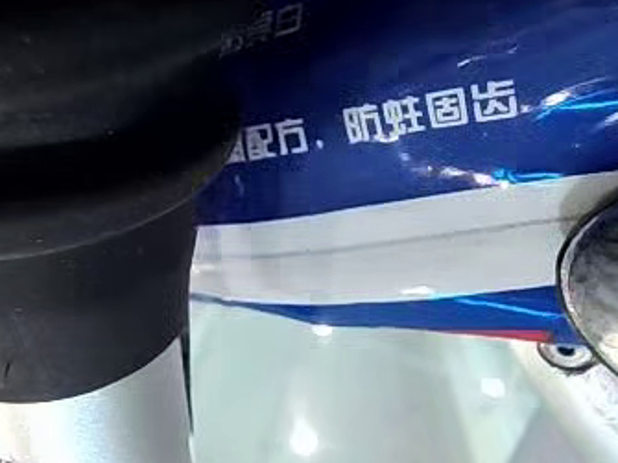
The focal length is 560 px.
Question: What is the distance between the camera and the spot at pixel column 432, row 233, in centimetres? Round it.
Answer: 9 cm

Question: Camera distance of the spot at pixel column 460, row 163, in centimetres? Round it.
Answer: 8 cm

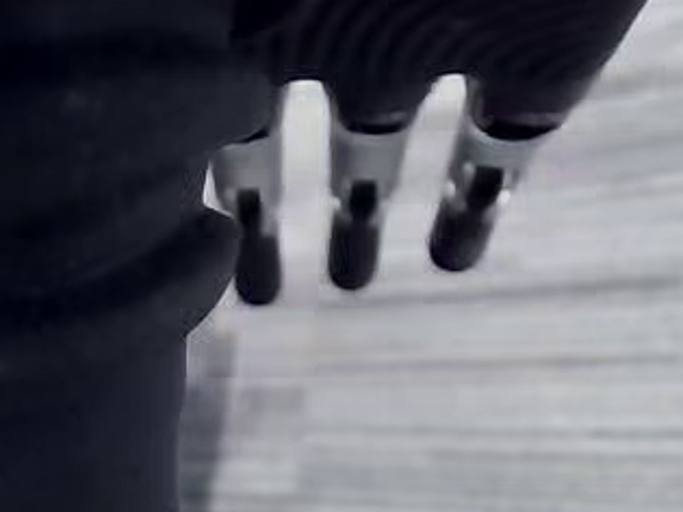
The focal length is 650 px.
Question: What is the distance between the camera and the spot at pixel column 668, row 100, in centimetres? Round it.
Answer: 71 cm

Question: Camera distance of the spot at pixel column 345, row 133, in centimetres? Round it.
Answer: 13 cm

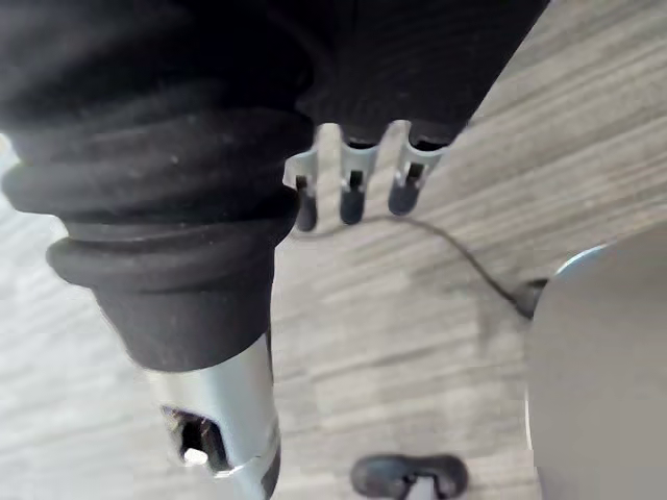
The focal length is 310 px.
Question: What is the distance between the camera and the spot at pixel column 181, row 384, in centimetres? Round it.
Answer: 6 cm

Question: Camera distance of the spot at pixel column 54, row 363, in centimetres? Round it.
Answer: 95 cm

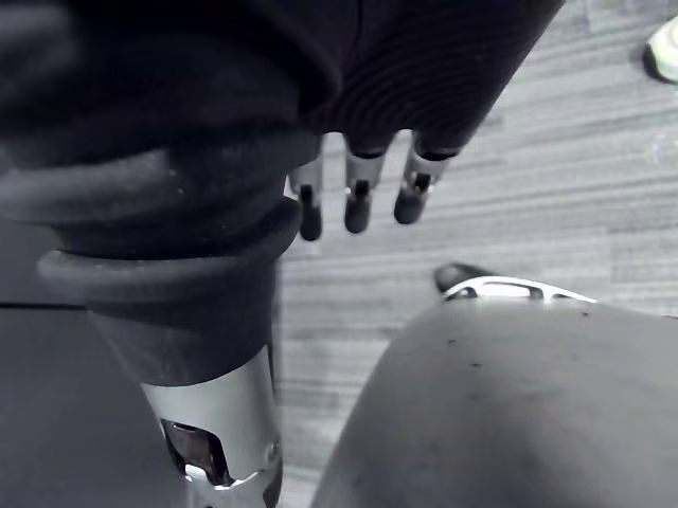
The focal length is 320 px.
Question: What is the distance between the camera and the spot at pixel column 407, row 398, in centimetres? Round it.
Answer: 9 cm

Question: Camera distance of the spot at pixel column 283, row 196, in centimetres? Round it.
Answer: 7 cm

